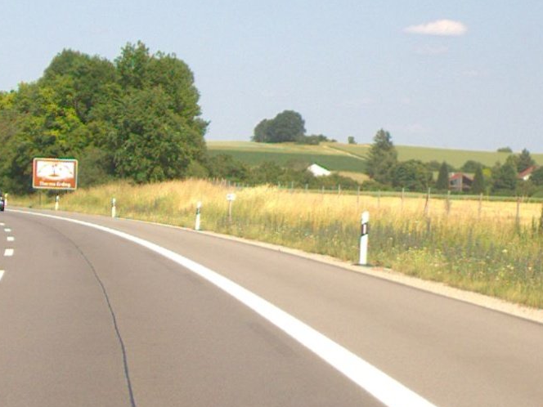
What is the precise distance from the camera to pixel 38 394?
1966 cm

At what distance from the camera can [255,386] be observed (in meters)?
20.4

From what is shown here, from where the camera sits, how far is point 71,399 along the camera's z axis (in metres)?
19.1

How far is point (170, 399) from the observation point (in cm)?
1915

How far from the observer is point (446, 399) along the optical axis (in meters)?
19.3

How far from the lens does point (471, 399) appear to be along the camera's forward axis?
63.8ft

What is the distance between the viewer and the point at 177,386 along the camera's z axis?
20.5 m

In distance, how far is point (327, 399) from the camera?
1929 centimetres
